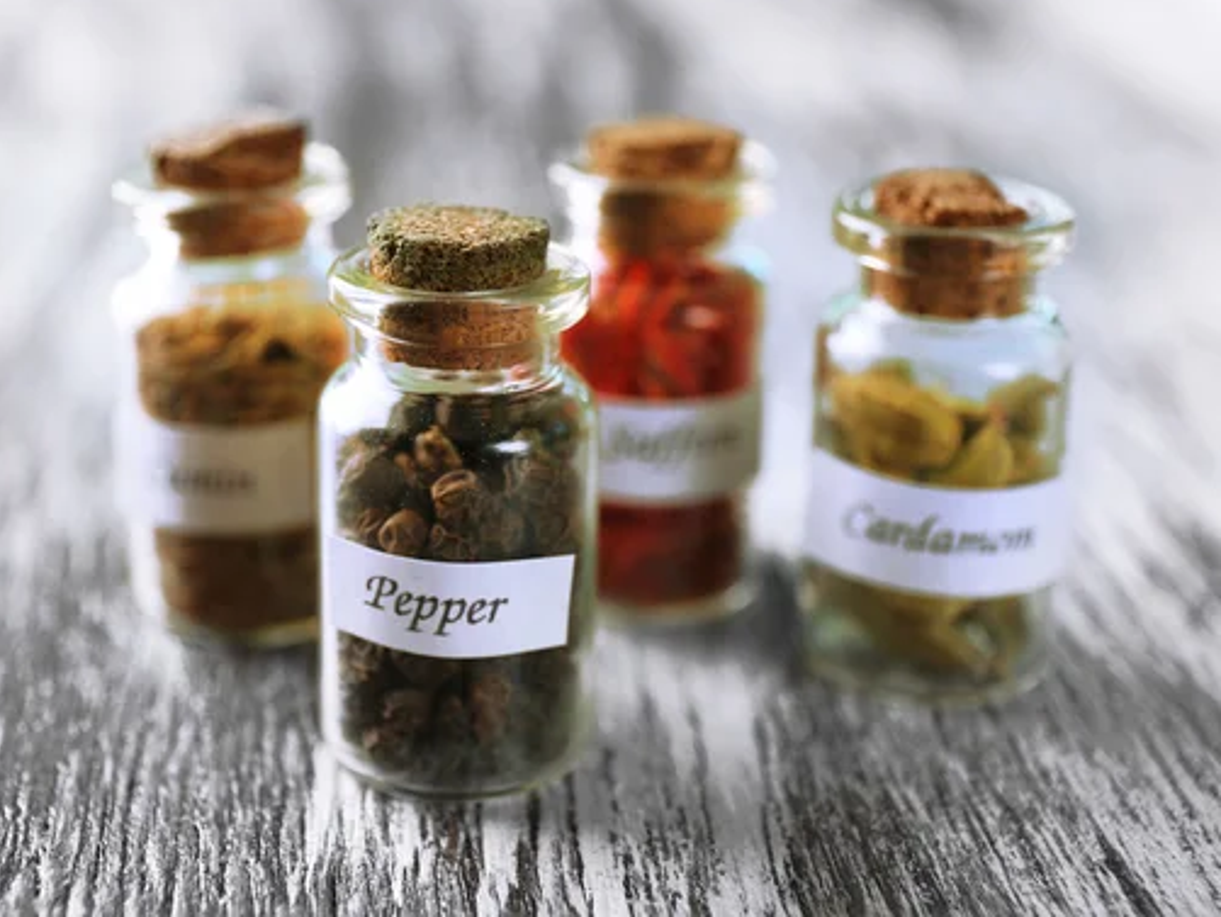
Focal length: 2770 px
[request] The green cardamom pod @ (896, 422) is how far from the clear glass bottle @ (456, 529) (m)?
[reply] 0.047 m
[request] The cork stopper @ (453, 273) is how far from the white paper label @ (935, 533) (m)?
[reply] 0.055 m
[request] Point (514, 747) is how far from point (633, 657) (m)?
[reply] 0.033 m
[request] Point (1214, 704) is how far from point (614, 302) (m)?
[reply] 0.069 m
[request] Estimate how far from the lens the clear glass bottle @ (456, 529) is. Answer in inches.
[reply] 9.3 in
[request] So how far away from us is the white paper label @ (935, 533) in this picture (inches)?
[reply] 10.1 in
